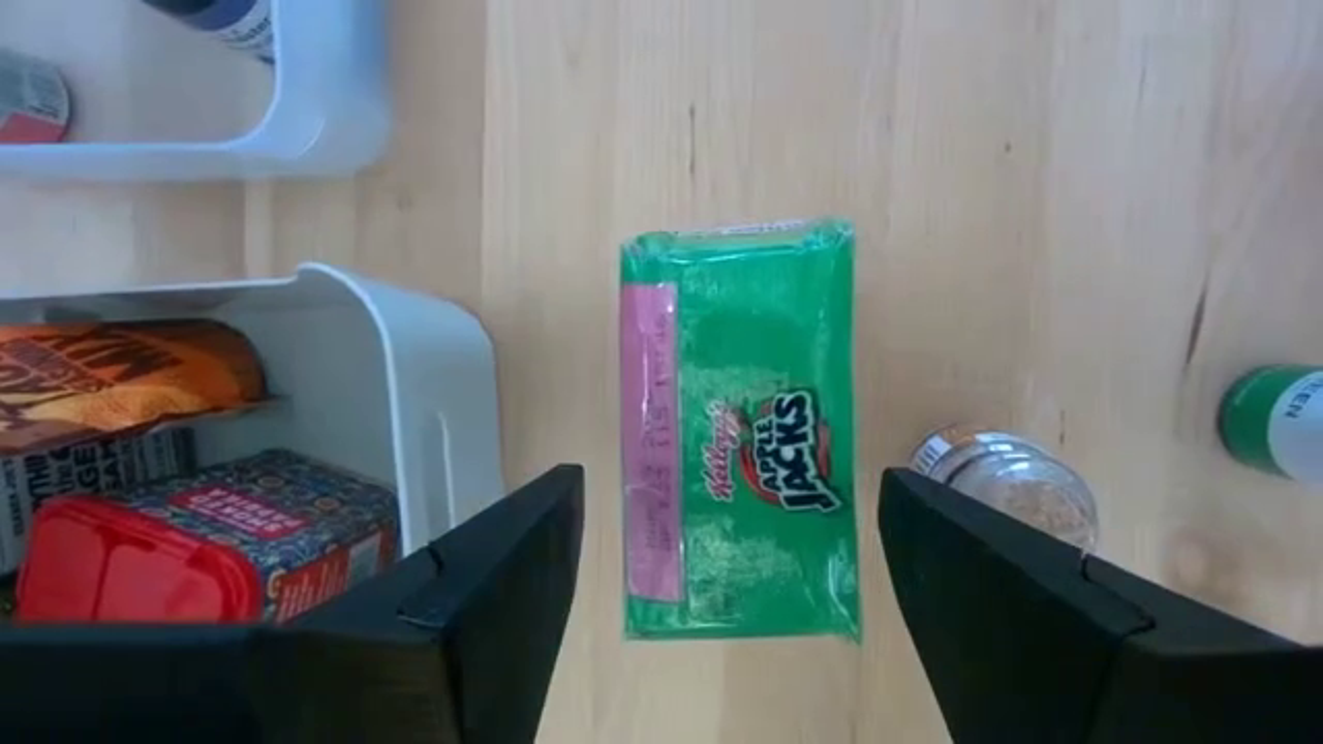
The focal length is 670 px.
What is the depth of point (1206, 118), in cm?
20.6
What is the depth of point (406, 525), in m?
0.166
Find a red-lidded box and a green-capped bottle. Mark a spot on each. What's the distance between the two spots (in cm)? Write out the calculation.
Red-lidded box: pixel (236, 544), depth ≈ 18.2 cm
Green-capped bottle: pixel (1270, 416), depth ≈ 19.3 cm
Gap across the image ≈ 29.6 cm
Depth gap = 19.3 − 18.2 = 1.1 cm
Total distance = √(gap across the image² + depth gap²) = √(29.6² + 1.1²) = 29.6 cm
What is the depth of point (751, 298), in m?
0.104
